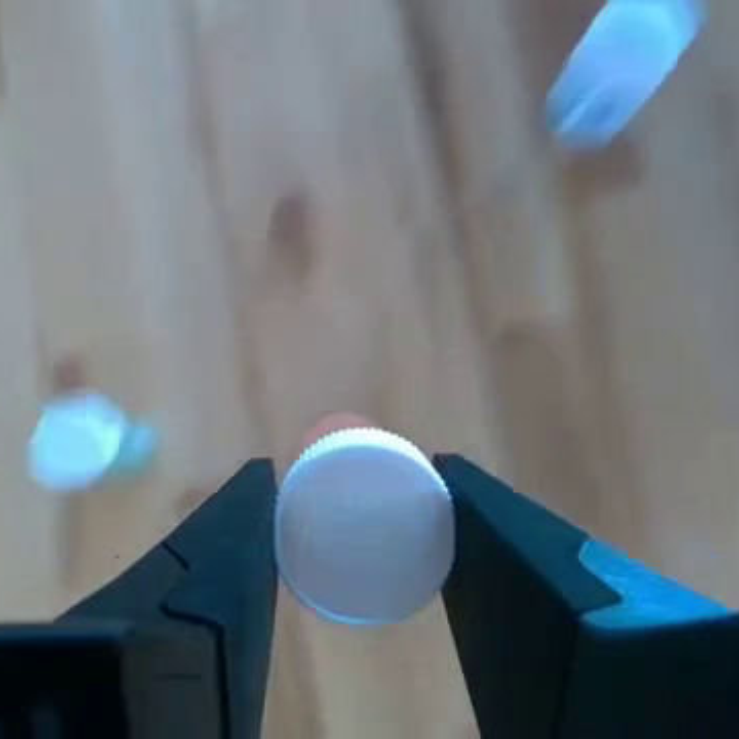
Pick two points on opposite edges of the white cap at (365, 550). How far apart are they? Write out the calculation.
True size ~ 2.7 cm
Edge pixels: (365, 428), (365, 623)
Size in the image = 623 - 428 = 195 px
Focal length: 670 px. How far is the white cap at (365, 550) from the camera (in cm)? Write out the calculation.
Depth = focal length * true size / size in the image = 670 * 2.7 / 195 = 9.3 cm
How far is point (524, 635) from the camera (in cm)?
7.0
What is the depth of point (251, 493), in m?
0.089
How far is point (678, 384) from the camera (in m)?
0.265
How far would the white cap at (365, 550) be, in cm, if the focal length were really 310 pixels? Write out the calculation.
Depth = focal length * true size / size in the image = 310 * 2.7 / 195 = 4.3 cm
